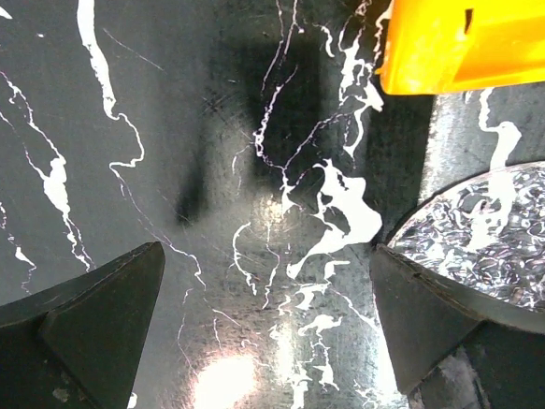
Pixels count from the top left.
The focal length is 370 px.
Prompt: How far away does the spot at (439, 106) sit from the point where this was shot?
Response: around 12.0 centimetres

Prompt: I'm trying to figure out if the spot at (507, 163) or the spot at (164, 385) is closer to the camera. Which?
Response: the spot at (507, 163)

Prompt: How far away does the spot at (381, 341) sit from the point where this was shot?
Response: around 17.7 centimetres

